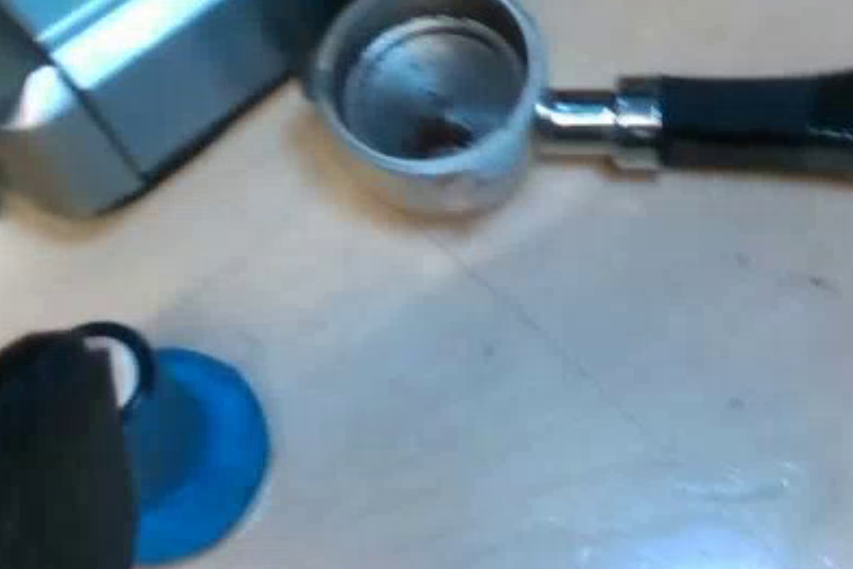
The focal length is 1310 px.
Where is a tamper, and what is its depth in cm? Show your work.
Location: (207, 450)
Opposite edges: (164, 350), (214, 545)
Span in the image = √((214 - 164)² + (545 - 350)²) = 201 px
Real span ≈ 4.7 cm
Distance from the camera = focal length · real span / span in the image = 1310 · 4.7 / 201 = 30.6 cm
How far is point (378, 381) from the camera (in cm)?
33.5
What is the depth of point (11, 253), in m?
0.35
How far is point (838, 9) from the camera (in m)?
0.40
